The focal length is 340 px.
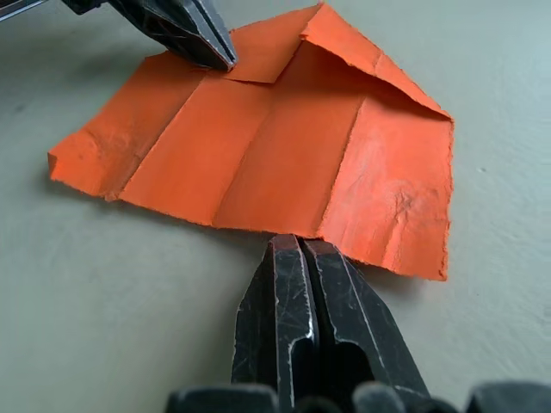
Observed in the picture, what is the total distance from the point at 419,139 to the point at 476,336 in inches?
2.61

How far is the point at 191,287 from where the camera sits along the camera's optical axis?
0.336 ft

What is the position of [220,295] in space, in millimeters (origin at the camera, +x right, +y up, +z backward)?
(-17, -27, -100)

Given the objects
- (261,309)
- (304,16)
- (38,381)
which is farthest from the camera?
(304,16)

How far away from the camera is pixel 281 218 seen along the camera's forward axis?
0.106m

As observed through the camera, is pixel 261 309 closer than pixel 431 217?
Yes

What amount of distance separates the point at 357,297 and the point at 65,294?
8.9cm

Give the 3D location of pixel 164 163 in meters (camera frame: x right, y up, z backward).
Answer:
(-0.042, 0.015, -0.127)

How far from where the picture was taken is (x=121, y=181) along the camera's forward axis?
125 millimetres

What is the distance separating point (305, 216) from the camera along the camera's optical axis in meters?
0.104

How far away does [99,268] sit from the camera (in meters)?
0.108

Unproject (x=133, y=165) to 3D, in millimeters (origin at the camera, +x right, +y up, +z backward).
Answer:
(-55, 15, -129)

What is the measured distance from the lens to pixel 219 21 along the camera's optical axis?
153 mm

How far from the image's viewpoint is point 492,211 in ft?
0.340

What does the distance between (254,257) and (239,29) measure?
11.8 centimetres

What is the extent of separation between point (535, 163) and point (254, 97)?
105 mm

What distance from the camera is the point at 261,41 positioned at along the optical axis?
0.156 metres

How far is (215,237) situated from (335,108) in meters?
0.064

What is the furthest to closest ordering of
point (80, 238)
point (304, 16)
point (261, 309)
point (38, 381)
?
point (304, 16) > point (80, 238) > point (38, 381) > point (261, 309)

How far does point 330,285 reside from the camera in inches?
2.73

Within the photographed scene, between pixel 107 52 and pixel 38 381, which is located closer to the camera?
pixel 38 381

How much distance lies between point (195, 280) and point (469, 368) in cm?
7.7
